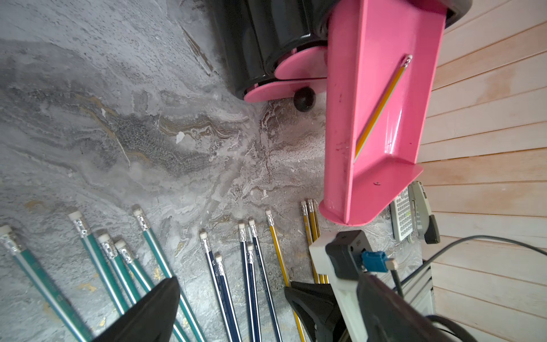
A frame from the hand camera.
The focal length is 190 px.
Prompt: Let me know the depth of the spot at pixel (126, 47). Tell me briefly.
Response: 174 millimetres.

Prompt: From the camera, how far is the spot at pixel (447, 104)? Answer in a sentence.
Response: I'd estimate 519 millimetres.

Prompt: How far does the spot at pixel (61, 257) sit from the spot at pixel (124, 301)? Tell me briefly.
Response: Best guess: 56 millimetres.

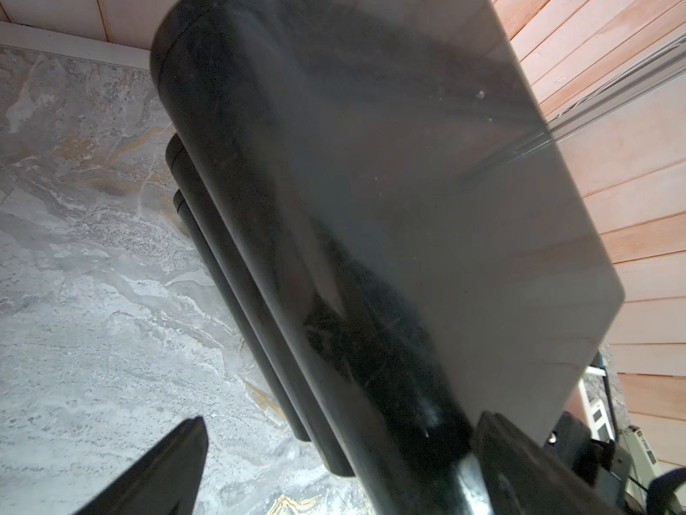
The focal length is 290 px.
Prompt: Let me know the depth of the spot at pixel (521, 358). Tell me briefly.
Response: 127 millimetres.

Prompt: From the camera, how far is the spot at pixel (338, 67)? Answer in a sentence.
Response: I'd estimate 115 millimetres.

Prompt: How far does the spot at pixel (242, 122) sit from the spot at pixel (521, 358)? Tell me briefly.
Response: Best guess: 143 millimetres.

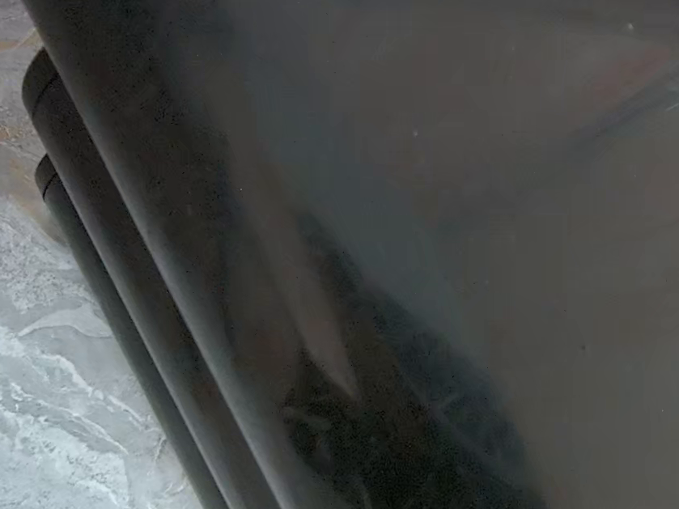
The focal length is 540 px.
Prompt: Let me know the depth of the spot at pixel (618, 337). Tell me briefly.
Response: 125 millimetres.

Prompt: From the camera, how far is the spot at pixel (540, 473)? Answer in a sentence.
Response: I'd estimate 93 millimetres.

Prompt: How far does the spot at pixel (79, 101) sit from the spot at pixel (469, 448)? Tell me briefly.
Response: Best guess: 93 millimetres.

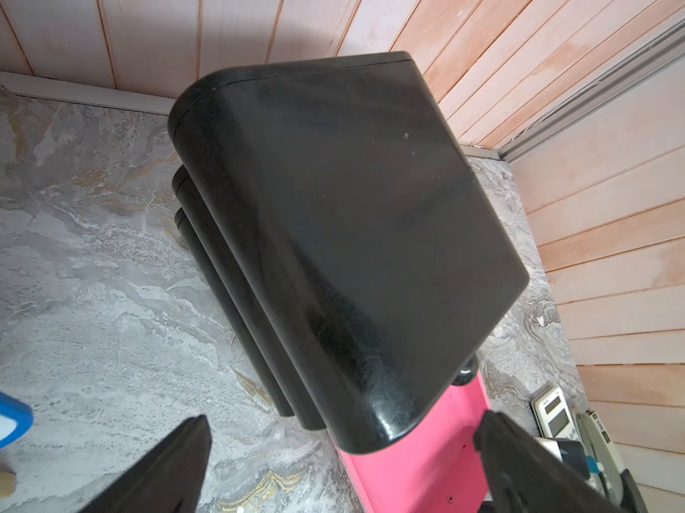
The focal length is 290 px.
Prompt: Let me know the depth of the spot at pixel (377, 229). Tell me briefly.
Response: 167 millimetres.

Prompt: From the camera, how far is the spot at pixel (225, 390)? Answer in a sentence.
Response: I'd estimate 265 millimetres.

Prompt: How far does the spot at pixel (168, 334) sit from the spot at pixel (217, 418)? Tell me briefly.
Response: Best guess: 82 millimetres.

